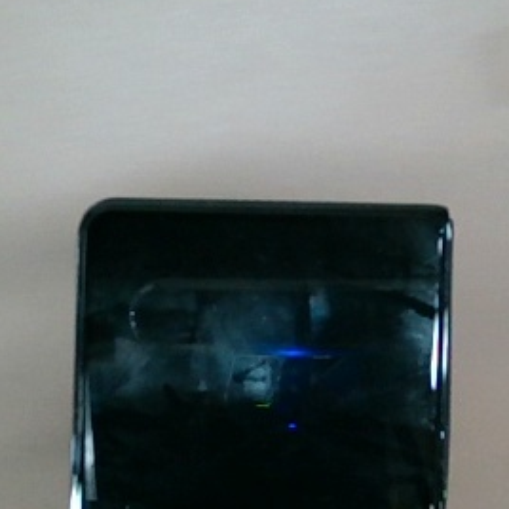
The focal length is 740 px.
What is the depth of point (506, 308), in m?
0.311
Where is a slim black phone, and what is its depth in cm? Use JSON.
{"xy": [261, 403], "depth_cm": 13.8}
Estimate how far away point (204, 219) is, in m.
0.137
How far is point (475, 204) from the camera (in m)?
0.298
